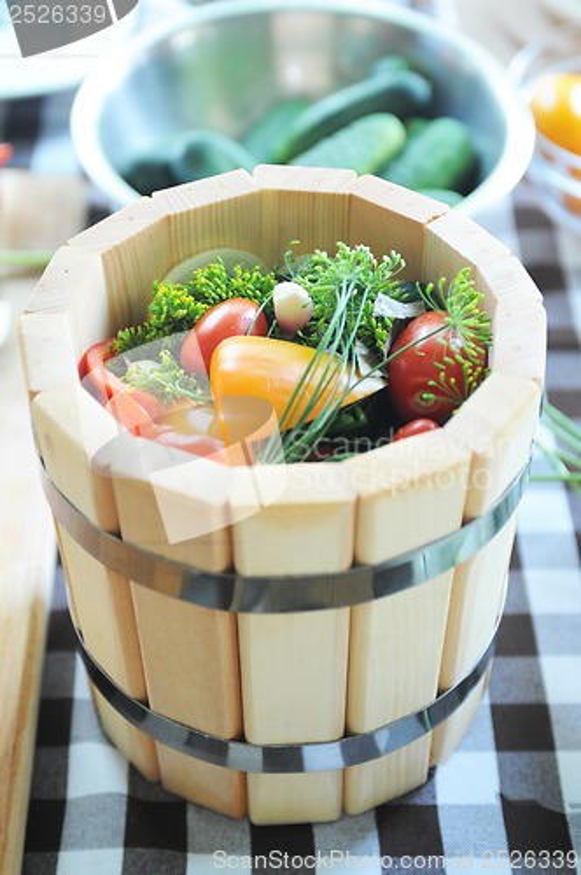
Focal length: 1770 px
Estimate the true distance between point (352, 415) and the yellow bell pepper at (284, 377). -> Roughly 4.4 cm.
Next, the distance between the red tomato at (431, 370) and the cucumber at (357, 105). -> Roughly 44.5 cm.
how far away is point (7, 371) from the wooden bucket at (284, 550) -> Roughly 44.1 cm.
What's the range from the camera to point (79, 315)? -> Roughly 87.0 cm.
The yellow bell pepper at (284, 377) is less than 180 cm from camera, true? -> Yes.
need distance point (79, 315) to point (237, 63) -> Roughly 53.8 cm.
